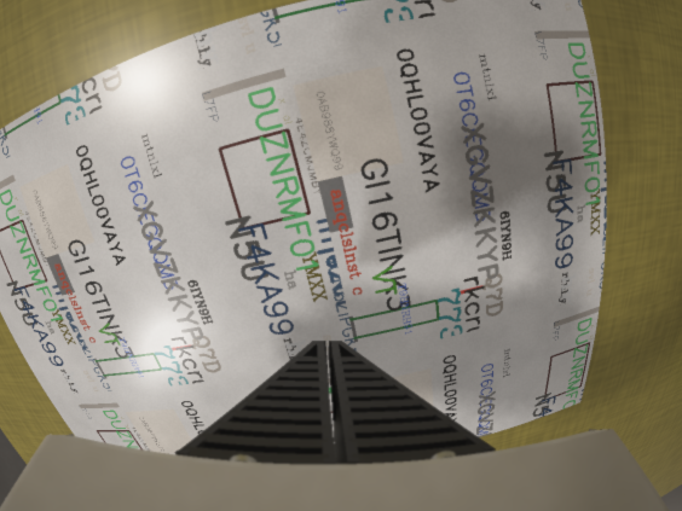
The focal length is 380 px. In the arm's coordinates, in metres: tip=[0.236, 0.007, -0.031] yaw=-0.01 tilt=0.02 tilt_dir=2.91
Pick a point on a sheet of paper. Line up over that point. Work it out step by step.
Sheet of paper: pixel (310, 210)
Going straight down, the gripper lands at: (325, 306)
Error right in the image ≈ -0.006 m
Error up in the image ≈ 0.038 m
Image right, in the arm's axes = (cos(yaw), sin(yaw)) = (cos(-0.01), sin(-0.01)) = (1.000, -0.010)
Image up, in the arm's axes = (-sin(yaw), cos(yaw)) = (0.010, 1.000)
Move = error right × image right + error up × image up = -0.006 × (1.000, -0.010) + 0.038 × (0.010, 1.000) = (-0.006, 0.038) m
New position = tip + move = (0.236, 0.007) + (-0.006, 0.038) = (0.230, 0.045) m
Length of the move = √((-0.006)² + 0.038²) = 0.038 m
Lined up before moving (within 0.02 m)? 0.038 ≥ 0.02, so no
